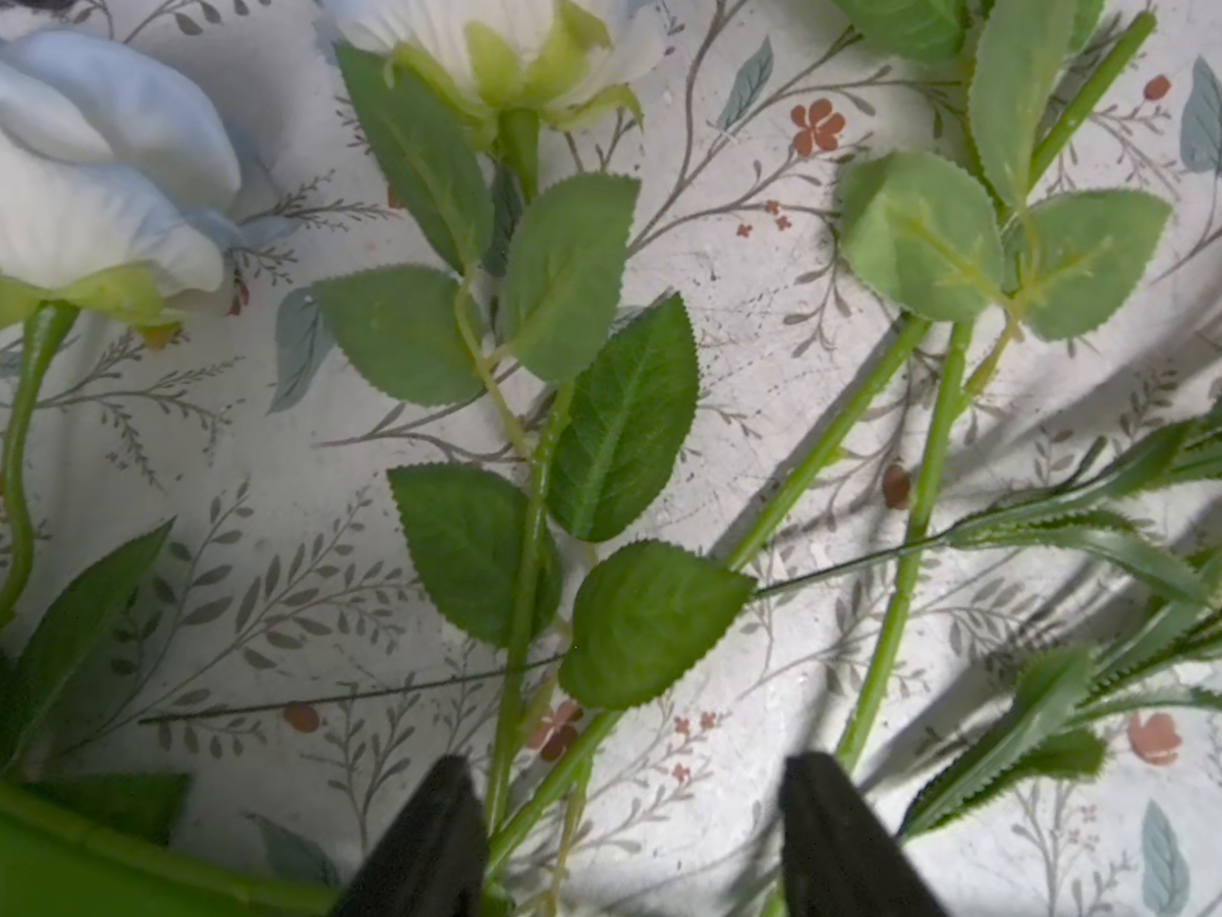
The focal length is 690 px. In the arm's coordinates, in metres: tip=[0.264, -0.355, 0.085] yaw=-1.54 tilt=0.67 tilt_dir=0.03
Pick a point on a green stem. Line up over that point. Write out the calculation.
Green stem: at (50, 321)
Where the gripper would land: (626, 709)
Error right in the picture ~ -0.133 m
Error up in the picture ~ 0.080 m
Picture right, in the arm's axes = (cos(yaw), sin(yaw)) = (cos(-1.54), sin(-1.54)) = (0.031, -1.000)
Picture up, in the arm's axes = (-sin(yaw), cos(yaw)) = (1.000, 0.031)
Move = error right * picture right + error up * picture up = -0.133 * (0.031, -1.000) + 0.080 * (1.000, 0.031) = (0.076, 0.135) m
Goal = tip + move = (0.264, -0.355) + (0.076, 0.135) = (0.340, -0.220) m
Distance to move = sqrt(0.076**2 + 0.135**2) = 0.155 m
Lined up before moving (within 0.02 m)? 0.155 >= 0.02, so no
